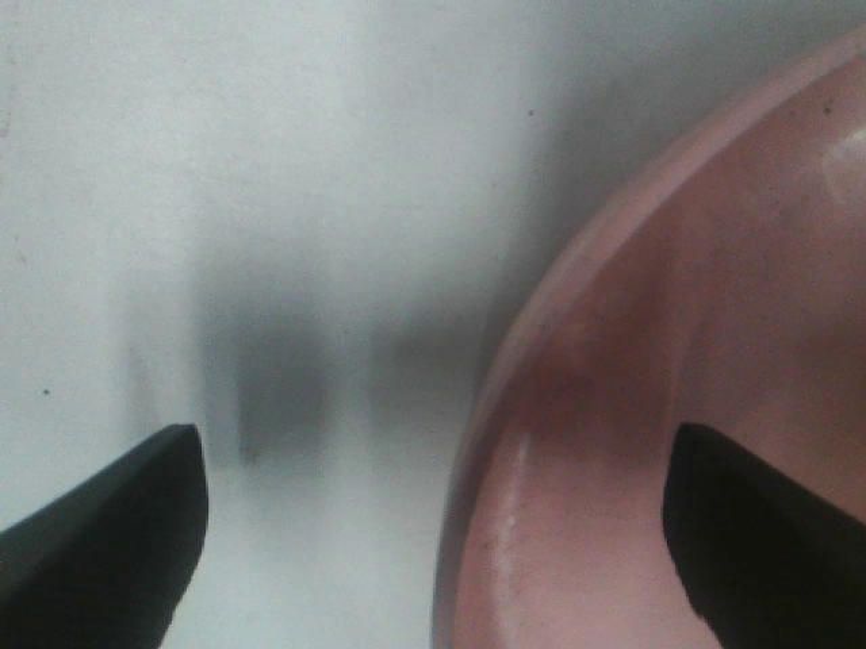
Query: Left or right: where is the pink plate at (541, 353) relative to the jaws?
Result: right
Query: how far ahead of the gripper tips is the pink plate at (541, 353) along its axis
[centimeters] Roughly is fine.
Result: 1
